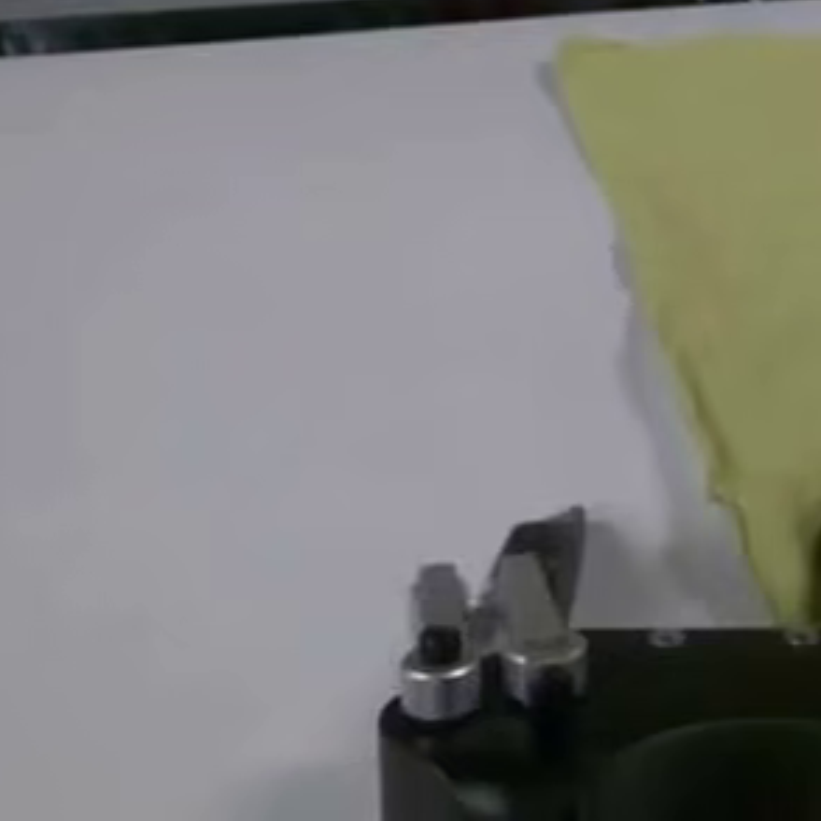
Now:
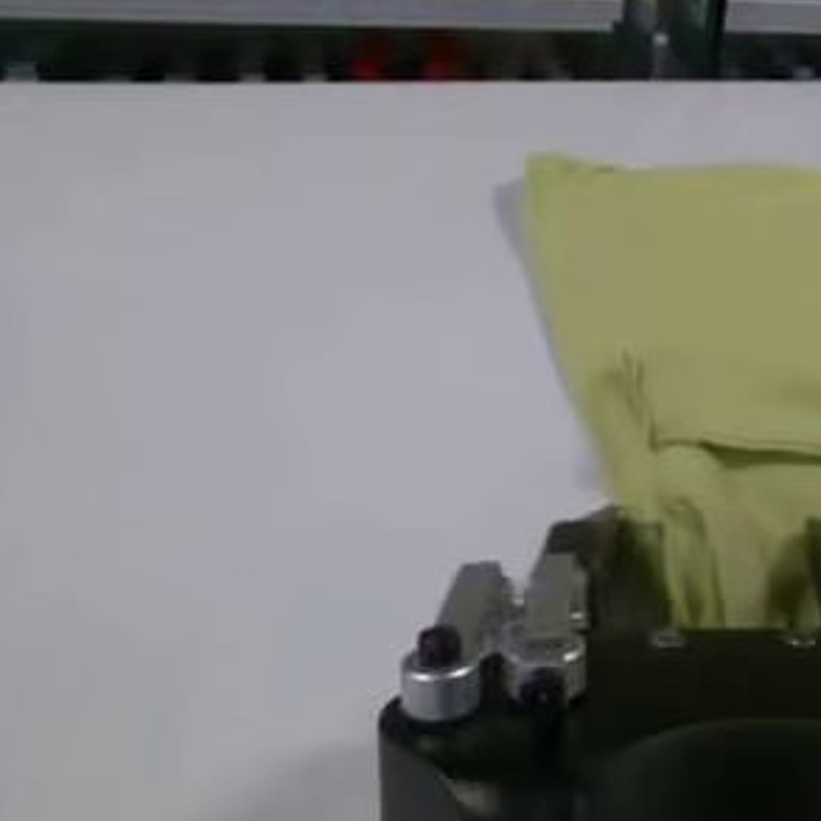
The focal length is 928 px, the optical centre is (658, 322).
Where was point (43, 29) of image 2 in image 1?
[169, 21]
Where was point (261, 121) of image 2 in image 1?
[331, 64]
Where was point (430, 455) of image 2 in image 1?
[437, 277]
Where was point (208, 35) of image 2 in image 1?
[307, 15]
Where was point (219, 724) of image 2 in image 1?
[284, 424]
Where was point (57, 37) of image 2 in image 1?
[181, 28]
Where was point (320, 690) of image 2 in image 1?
[349, 407]
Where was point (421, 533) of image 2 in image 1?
[426, 323]
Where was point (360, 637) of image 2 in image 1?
[377, 380]
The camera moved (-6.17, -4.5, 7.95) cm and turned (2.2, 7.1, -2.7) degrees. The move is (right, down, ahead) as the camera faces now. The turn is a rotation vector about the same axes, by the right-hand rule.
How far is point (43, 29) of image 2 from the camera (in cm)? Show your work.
In image 1: (169, 21)
Lens distortion: too large to triangulate
Depth by eye ≈ 103.1 cm
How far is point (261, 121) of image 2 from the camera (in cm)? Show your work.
In image 1: (331, 64)
Lens distortion: small
Corrected for the turn = (331, 64) rotated by (-2.2, -7.1, 2.7) degrees = (212, 71)
Parallax in y = 71 − 121 = -50 px
Pixels from centre = 71 − 322 = -251 px
Depth = (focal length × move down − pixels from centre × move ahead) / parallax = (928 × (-4.5) − (-251) × 7.95) / (-50) = (-4176 − (-1995.45)) / (-50) = -2180.55 / (-50) = 43.6 cm
